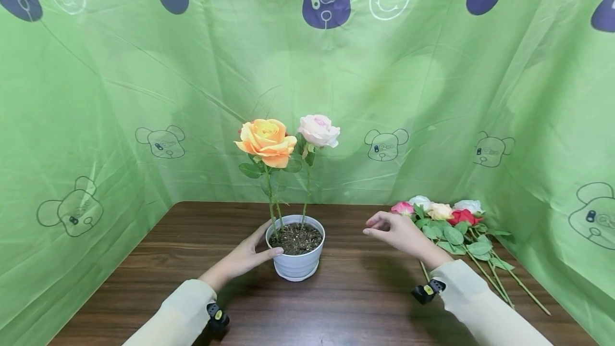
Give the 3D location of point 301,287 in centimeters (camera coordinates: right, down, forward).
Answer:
(-1.8, 28.5, 49.8)

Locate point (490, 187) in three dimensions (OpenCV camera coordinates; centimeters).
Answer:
(52.9, 4.9, 65.3)

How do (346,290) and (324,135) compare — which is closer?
(324,135)

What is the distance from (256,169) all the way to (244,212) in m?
0.374

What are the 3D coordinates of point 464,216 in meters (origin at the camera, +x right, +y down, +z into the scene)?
(0.453, 0.143, 0.653)

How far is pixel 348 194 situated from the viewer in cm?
74.6

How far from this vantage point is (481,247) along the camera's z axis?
1.897 feet

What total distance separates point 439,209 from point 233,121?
67.0cm

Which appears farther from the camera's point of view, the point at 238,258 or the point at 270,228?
the point at 270,228

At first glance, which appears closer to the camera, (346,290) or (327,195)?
(346,290)

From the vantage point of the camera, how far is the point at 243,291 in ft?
1.592

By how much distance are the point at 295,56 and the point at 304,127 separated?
0.726ft

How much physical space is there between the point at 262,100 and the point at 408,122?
0.387 meters

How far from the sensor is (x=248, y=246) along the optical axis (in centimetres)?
45.4

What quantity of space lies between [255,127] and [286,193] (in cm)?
46.6

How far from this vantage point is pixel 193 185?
29.04 inches

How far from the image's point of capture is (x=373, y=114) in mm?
564

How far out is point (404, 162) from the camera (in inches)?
26.22

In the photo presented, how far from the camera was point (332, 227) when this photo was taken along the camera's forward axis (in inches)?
25.72

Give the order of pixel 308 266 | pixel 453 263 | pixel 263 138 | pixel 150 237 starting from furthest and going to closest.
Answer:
1. pixel 150 237
2. pixel 308 266
3. pixel 453 263
4. pixel 263 138

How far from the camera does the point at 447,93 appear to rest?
0.557 meters

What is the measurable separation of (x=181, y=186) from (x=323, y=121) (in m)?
0.579

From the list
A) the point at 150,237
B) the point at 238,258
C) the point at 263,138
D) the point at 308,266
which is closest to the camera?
the point at 263,138
